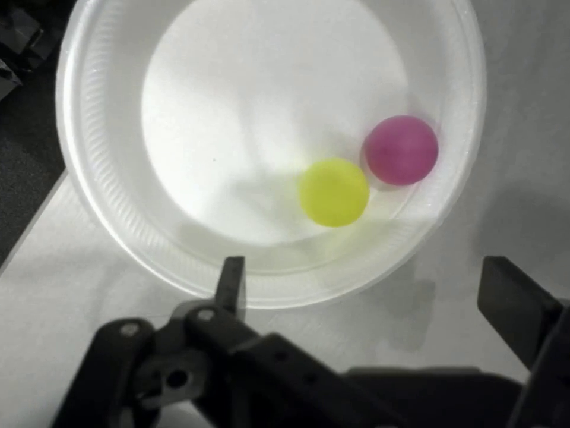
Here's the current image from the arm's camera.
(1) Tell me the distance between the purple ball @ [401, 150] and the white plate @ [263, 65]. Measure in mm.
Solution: It's about 89 millimeters.
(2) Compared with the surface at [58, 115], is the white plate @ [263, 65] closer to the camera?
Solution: No
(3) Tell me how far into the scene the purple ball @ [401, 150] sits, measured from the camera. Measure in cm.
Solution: That's 24.0 centimeters.
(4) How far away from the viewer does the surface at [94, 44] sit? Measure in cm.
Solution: Roughly 20.4 centimeters.
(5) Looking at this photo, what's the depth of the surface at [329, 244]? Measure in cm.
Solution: Estimated at 28.5 centimeters.
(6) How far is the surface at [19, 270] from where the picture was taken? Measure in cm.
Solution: About 25.4 centimeters from the camera.
